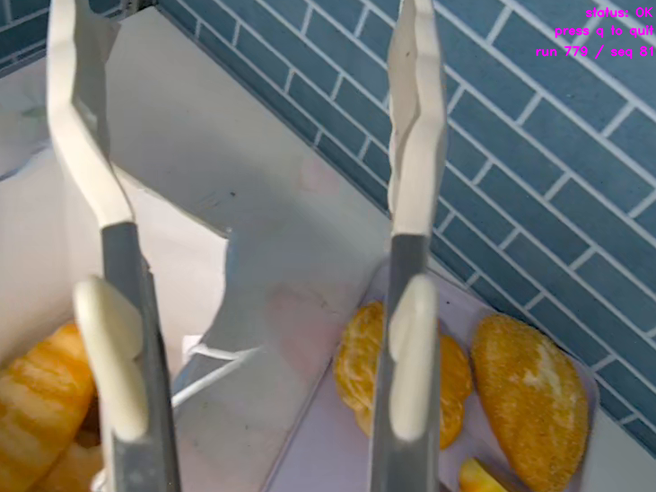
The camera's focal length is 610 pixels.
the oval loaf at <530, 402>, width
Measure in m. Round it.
About 0.09 meters.
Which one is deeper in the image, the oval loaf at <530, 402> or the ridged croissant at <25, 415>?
The oval loaf.
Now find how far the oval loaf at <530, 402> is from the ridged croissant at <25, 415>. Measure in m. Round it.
About 0.43 meters.
